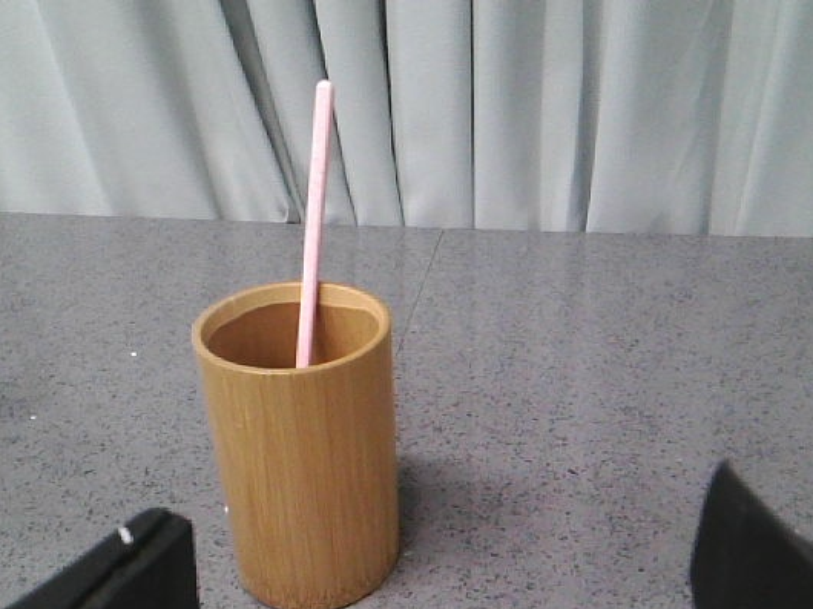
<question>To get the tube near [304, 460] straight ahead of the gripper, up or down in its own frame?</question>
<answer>The gripper should go down.</answer>
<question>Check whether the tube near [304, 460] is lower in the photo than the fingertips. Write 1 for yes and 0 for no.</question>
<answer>0.</answer>
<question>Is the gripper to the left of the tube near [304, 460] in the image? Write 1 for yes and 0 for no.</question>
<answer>0</answer>
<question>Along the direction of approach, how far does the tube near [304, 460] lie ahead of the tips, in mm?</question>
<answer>167 millimetres forward.</answer>
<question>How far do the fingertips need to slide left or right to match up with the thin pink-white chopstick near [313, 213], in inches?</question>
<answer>Should be 2.1 inches to the left.</answer>
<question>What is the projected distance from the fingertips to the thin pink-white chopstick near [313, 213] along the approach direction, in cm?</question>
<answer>Roughly 22.6 centimetres ahead of the tips.</answer>
